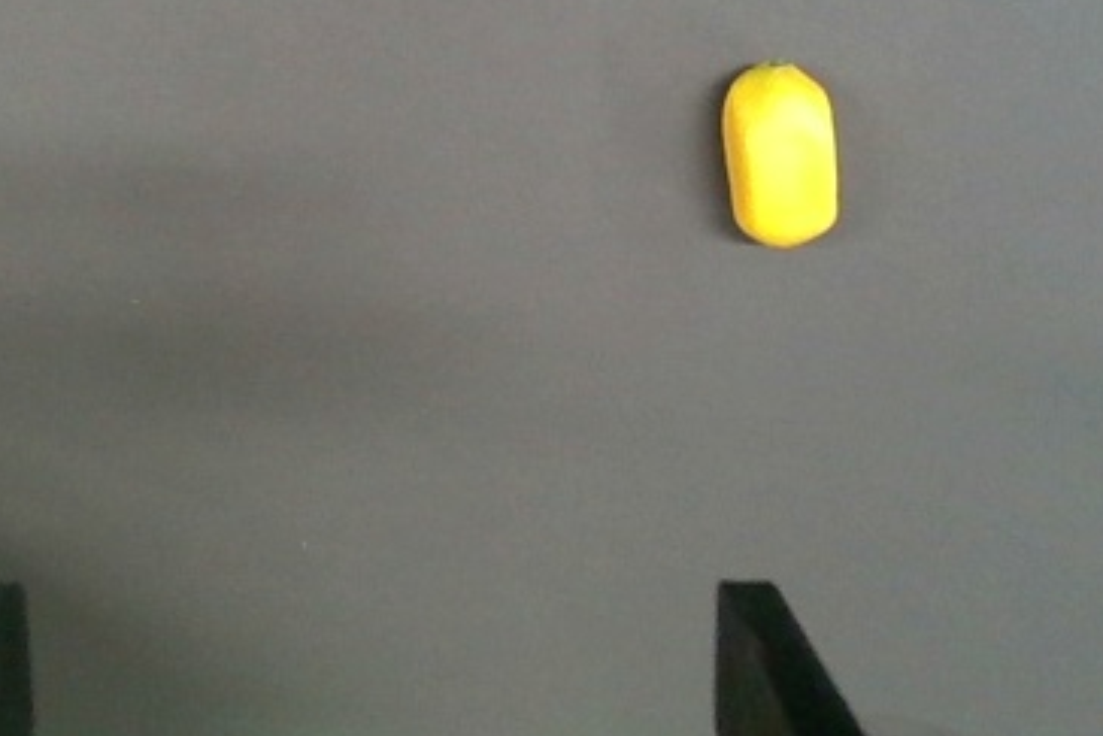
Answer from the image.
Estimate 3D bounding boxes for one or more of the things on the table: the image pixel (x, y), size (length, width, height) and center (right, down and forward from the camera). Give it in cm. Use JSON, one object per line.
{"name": "yellow oblong object", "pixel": [780, 140], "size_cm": [7.6, 4.5, 4.4], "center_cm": [9.7, -9.6, 52.0]}

